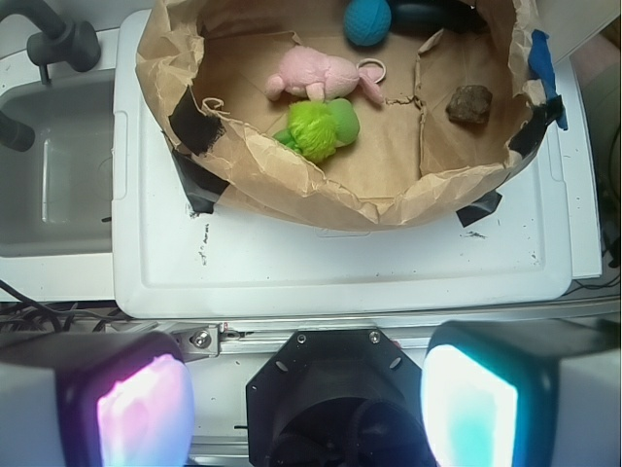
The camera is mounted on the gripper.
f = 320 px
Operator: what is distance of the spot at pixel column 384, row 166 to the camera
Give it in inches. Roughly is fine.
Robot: ~11 in.
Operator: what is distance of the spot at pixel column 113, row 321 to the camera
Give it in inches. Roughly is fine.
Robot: ~11 in.
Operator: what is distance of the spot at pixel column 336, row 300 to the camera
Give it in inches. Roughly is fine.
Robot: ~11 in.
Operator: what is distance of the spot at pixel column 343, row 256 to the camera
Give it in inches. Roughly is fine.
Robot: ~11 in.
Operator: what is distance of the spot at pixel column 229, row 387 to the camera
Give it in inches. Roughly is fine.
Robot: ~11 in.
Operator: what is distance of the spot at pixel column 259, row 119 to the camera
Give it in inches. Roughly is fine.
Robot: ~11 in.
